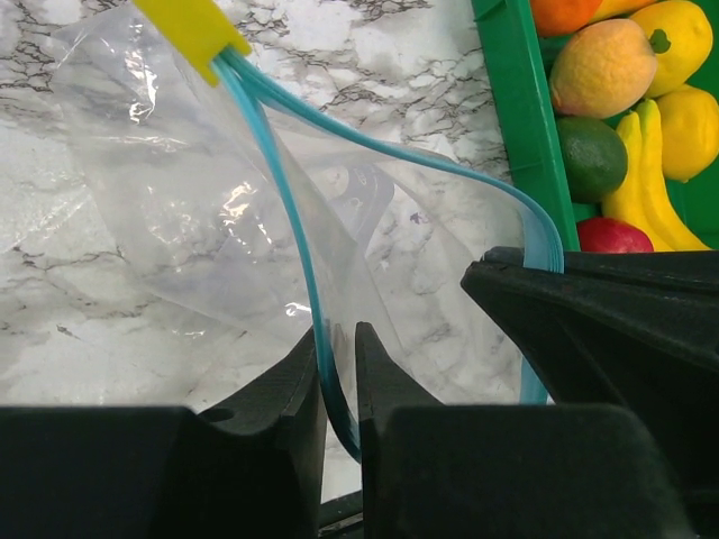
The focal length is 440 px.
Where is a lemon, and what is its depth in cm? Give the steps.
Location: (690, 109)
Opposite edges: (686, 85), (693, 176)
Size in the image = sqrt((693 - 686)**2 + (176 - 85)**2) = 91 px
Real size ~ 8.3 cm
Depth = focal length * real size / size in the image = 440 * 8.3 / 91 = 40.1 cm
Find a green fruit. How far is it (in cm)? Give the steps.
Location: (592, 148)
Opposite edges: (587, 117), (603, 197)
Size in the image = sqrt((603 - 587)**2 + (197 - 117)**2) = 82 px
Real size ~ 6.5 cm
Depth = focal length * real size / size in the image = 440 * 6.5 / 82 = 34.9 cm
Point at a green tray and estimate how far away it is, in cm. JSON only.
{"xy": [518, 56], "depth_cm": 32.4}
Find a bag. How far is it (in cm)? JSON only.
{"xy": [228, 202], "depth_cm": 30.1}
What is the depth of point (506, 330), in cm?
14.5
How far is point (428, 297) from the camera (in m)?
0.363
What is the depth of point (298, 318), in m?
0.323
